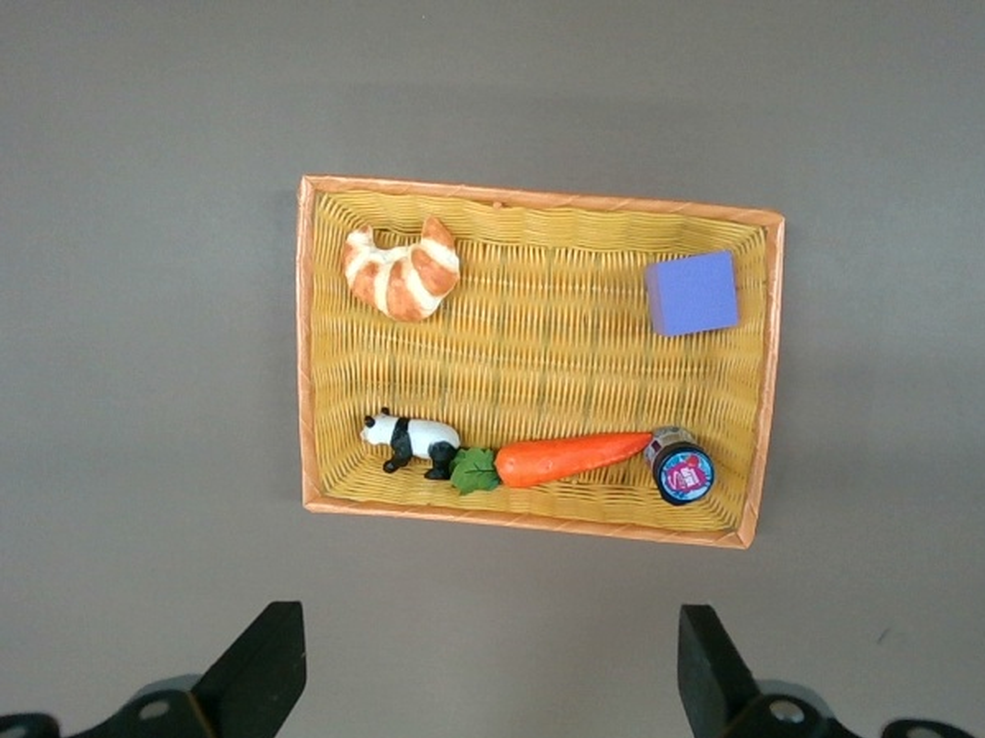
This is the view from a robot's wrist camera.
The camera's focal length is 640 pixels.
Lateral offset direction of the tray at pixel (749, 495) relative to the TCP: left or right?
Right
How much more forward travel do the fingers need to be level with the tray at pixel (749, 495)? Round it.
About 37 centimetres
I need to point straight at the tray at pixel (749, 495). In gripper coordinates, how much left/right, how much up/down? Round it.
Right by 19 centimetres; down by 5 centimetres
